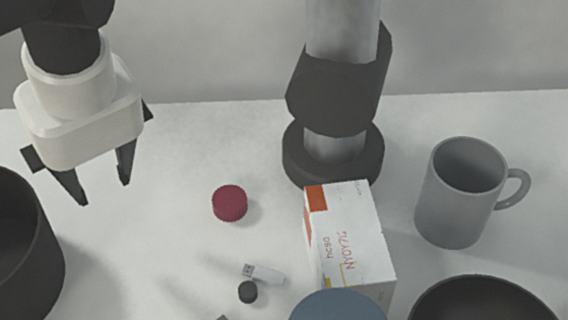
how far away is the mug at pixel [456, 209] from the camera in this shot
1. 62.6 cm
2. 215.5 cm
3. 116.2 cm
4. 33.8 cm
1
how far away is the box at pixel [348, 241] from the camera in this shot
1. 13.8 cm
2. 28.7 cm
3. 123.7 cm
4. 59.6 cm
4
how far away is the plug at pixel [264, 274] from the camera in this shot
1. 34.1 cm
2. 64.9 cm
2
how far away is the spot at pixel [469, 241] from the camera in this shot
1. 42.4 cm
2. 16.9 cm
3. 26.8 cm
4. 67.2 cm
4
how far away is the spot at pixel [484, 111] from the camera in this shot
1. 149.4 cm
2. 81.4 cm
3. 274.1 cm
2
